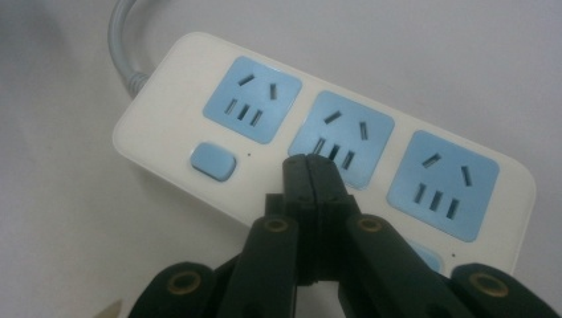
Question: Which is more close to camera, the spot at column 133, row 76 or the spot at column 211, row 137? Format: JSON
Answer: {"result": "spot at column 211, row 137"}

Question: Roughly how much farther back than the spot at column 459, row 151 is the spot at column 97, row 47, in inches? Format: JSON
Answer: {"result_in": 2.6}

Question: Estimate depth: the power strip at column 199, row 73. Give it in inches. Format: JSON
Answer: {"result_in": 5.2}

Question: The spot at column 459, row 151 to the power strip at column 199, row 73, how far, in inches? Format: JSON
Answer: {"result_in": 4.5}

Question: Where along the depth axis is the spot at column 428, row 174, counting from the camera, in inches? Format: JSON
Answer: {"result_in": 4.3}

Question: Could you check if the spot at column 391, row 77 is closer to the camera than 3 in? Format: JSON
Answer: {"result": false}

Question: depth of the spot at column 442, row 202
Give it in inches. Format: JSON
Answer: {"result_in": 4.2}

Question: Report the point-to-point distance between the spot at column 391, row 77 and the spot at column 97, row 47. Give it in inches. Format: JSON
Answer: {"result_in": 7.0}

